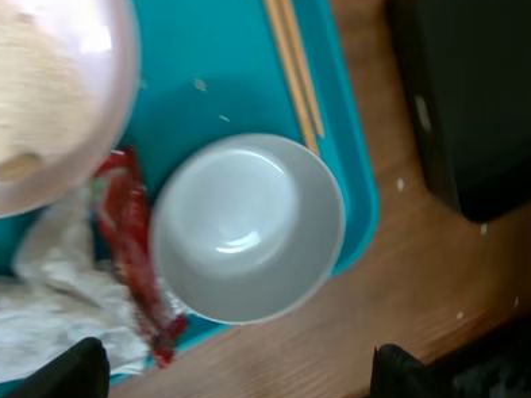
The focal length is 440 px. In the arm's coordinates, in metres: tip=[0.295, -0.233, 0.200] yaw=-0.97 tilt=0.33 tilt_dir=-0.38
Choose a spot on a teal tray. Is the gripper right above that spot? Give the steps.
Teal tray: at (200, 8)
Spot straight below the gripper: (158, 187)
Gap right in the image ≈ 0.032 m
Gap up in the image ≈ 0.102 m
Image right, in the arm's axes = (cos(yaw), sin(yaw)) = (cos(-0.97), sin(-0.97)) = (0.565, -0.825)
Image up, in the arm's axes = (-sin(yaw), cos(yaw)) = (0.825, 0.565)
Move = gap right × image right + gap up × image up = 0.032 × (0.565, -0.825) + 0.102 × (0.825, 0.565) = (0.102, 0.031) m
Target = tip + move = (0.295, -0.233) + (0.102, 0.031) = (0.397, -0.202) m
Length of the move = √(0.102² + 0.031²) = 0.107 m
Lined up (within 0.02 m)? 0.107 ≥ 0.02, so no
